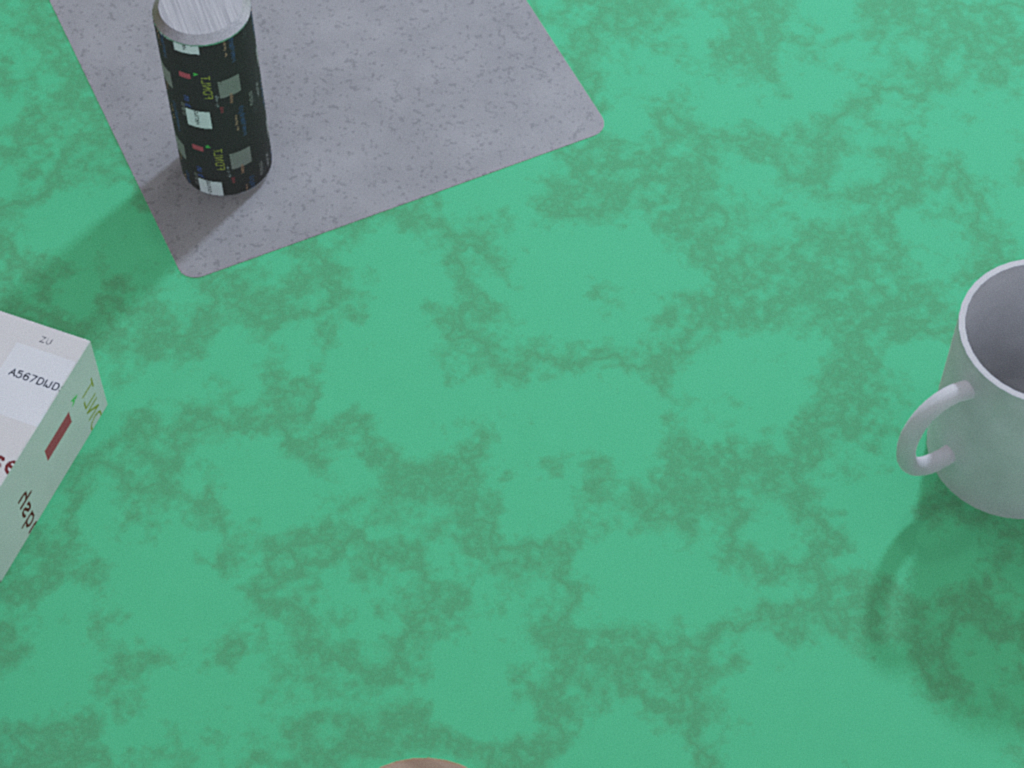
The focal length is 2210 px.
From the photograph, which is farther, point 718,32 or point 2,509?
point 718,32

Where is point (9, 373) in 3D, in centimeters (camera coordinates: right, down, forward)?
(-25.9, -0.5, 113.9)

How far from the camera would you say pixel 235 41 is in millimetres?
1183

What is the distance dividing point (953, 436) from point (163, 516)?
413 mm

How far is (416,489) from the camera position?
117.0cm

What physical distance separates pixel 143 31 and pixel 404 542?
401 mm

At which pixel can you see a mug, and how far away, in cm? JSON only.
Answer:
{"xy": [977, 402], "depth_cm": 110.0}

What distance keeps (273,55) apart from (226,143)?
12.5cm

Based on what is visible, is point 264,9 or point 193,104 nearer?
point 193,104

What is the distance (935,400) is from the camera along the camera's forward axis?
109.3 centimetres

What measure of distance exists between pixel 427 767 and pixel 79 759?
9.42 inches

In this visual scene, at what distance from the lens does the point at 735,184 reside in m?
1.29

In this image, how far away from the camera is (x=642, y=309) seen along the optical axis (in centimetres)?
123.7

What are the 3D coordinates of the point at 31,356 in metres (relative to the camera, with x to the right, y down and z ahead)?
(-0.249, -0.014, 1.145)

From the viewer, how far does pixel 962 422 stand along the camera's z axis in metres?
1.12

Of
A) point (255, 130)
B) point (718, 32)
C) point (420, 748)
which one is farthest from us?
point (718, 32)

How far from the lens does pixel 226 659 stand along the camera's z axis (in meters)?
1.11

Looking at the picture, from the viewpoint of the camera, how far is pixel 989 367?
119.5cm
